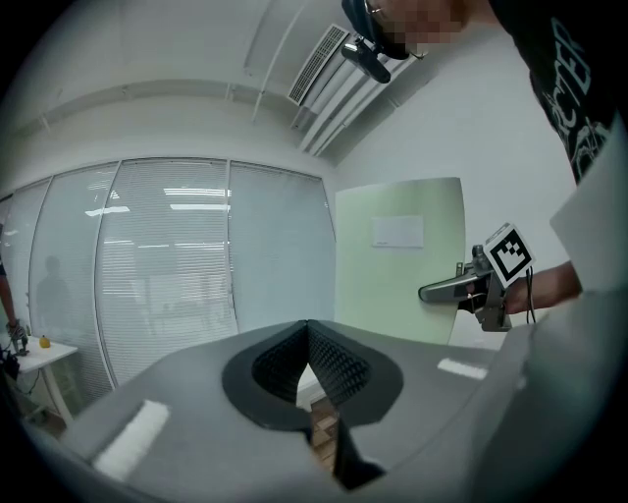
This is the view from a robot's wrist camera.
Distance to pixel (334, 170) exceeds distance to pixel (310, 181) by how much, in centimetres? About 38 cm.
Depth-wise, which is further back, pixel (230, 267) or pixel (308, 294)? Pixel (308, 294).
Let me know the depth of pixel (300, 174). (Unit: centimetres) About 167 cm.
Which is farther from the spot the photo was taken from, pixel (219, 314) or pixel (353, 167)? Pixel (353, 167).
